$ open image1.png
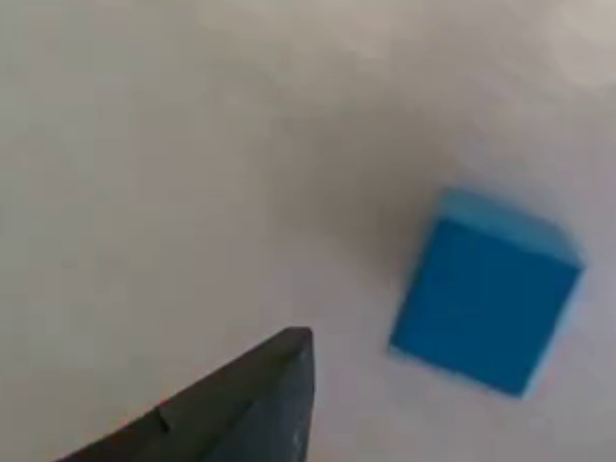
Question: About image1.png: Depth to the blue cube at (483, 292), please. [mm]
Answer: 140 millimeters

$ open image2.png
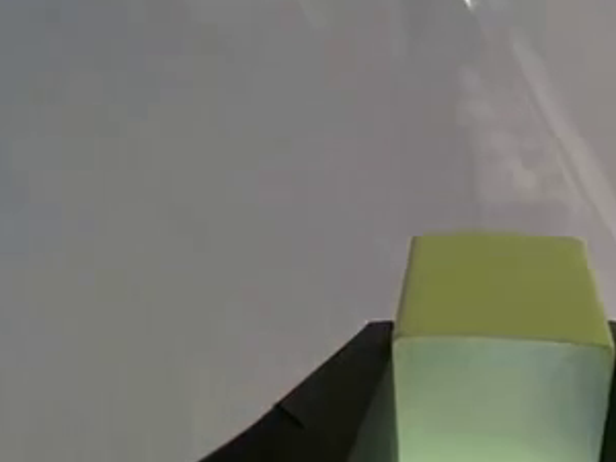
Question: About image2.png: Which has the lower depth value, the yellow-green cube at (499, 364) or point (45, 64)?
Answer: the yellow-green cube at (499, 364)

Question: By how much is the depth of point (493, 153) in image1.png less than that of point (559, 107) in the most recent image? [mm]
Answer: 162 millimeters

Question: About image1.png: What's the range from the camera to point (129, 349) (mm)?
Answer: 187 millimeters

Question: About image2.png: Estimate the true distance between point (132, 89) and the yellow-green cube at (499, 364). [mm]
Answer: 363 millimeters

